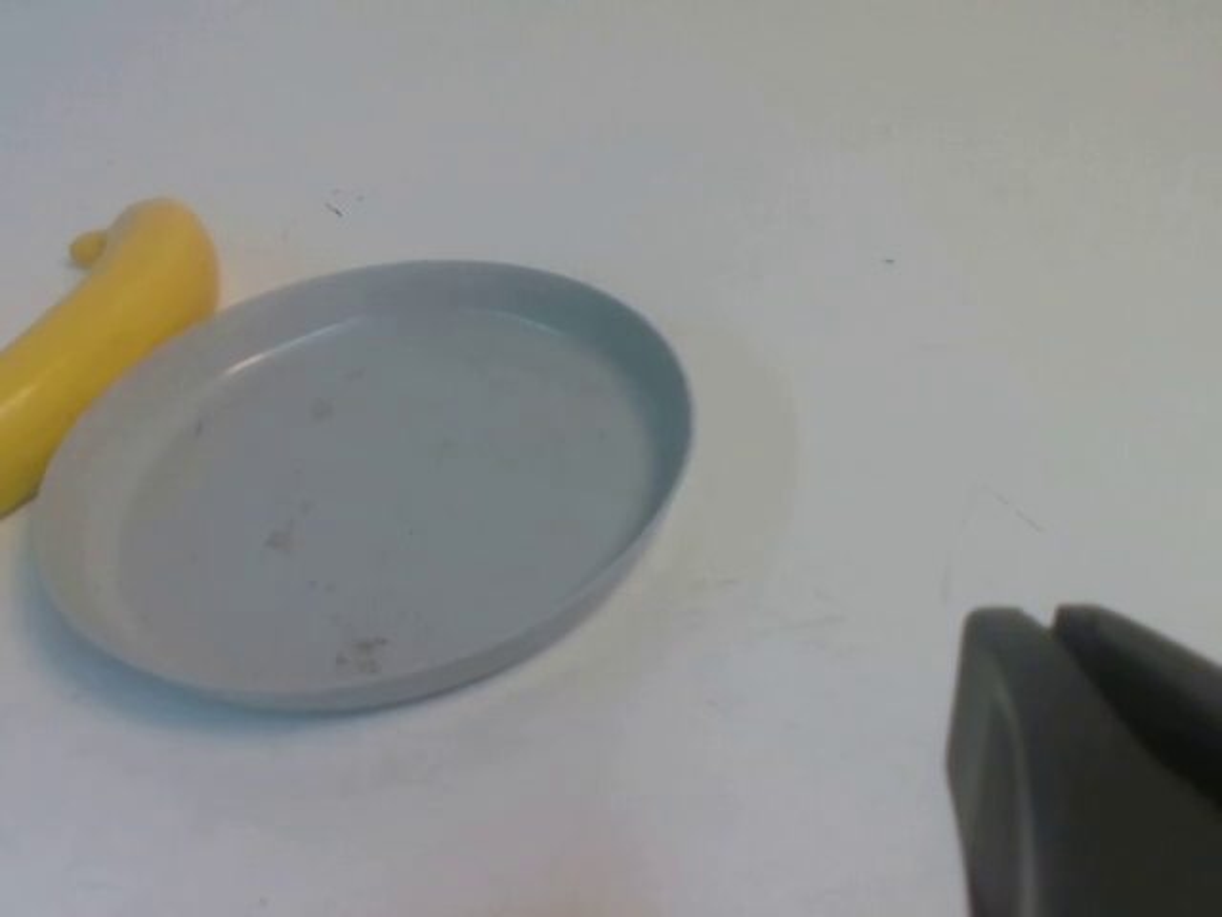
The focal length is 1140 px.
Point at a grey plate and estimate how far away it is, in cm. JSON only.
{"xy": [380, 478], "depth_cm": 34.3}
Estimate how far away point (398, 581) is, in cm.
31.1
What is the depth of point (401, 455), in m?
0.35
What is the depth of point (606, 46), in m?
0.57
